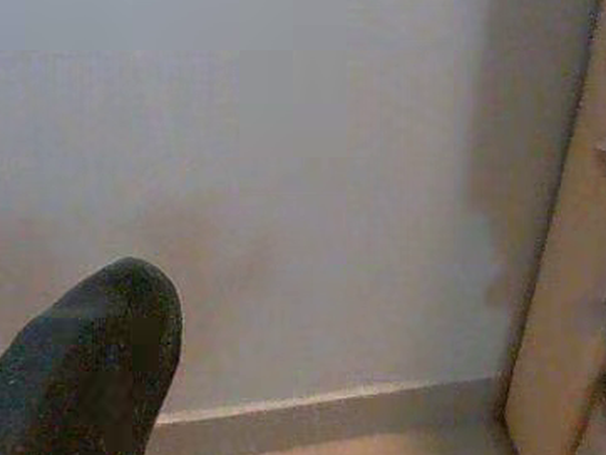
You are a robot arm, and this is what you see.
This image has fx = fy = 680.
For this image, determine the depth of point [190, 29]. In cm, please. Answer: The camera is 49.6 cm from point [190, 29].
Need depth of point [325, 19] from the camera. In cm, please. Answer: It's 50.2 cm away.
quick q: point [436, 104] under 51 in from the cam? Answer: yep
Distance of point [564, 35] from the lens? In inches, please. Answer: 20.7 in.
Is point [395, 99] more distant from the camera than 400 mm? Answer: yep
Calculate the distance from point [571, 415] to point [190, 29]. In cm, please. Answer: Roughly 49.7 cm in a straight line.
